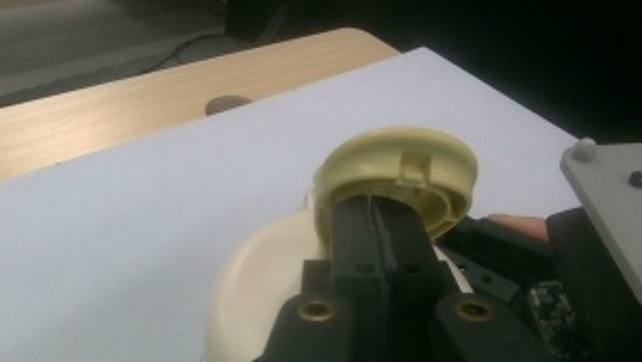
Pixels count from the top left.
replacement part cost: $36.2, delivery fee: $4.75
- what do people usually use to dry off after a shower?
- a towel
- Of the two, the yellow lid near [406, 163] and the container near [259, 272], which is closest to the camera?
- The yellow lid is the nearer one.
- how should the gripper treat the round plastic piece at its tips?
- keep a gentle but steady grip on its rim so it doesn't slip or crack.
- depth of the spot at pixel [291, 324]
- I'd estimate 6.6 cm.
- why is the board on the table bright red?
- it isn't red, the board on the table is a pale white or light bluish colour.
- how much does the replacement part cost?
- the replacement part costs $36.2.
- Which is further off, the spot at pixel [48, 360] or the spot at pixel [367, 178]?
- Farther: the spot at pixel [48, 360]
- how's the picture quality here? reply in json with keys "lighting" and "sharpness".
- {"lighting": "dim", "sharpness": "a bit soft"}
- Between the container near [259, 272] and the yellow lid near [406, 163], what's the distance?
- About 5.0 cm.
